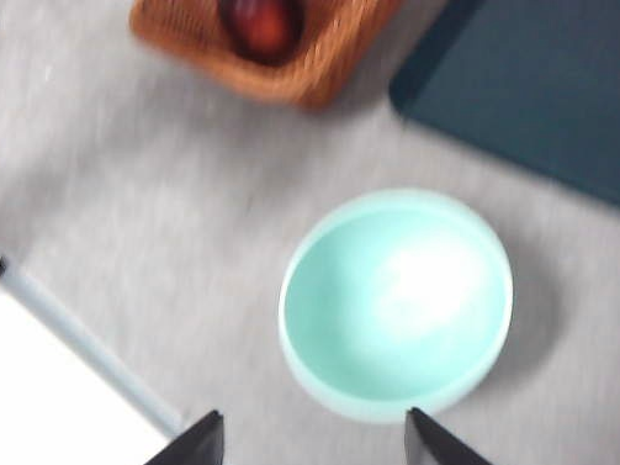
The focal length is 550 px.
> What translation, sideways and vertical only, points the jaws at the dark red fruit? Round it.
3 cm left, 11 cm up
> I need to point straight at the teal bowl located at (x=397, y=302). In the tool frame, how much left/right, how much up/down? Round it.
5 cm right, 6 cm down
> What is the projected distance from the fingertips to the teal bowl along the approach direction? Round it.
About 21 cm
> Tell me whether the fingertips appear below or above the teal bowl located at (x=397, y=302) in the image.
Below
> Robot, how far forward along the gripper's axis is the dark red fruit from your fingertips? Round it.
About 33 cm
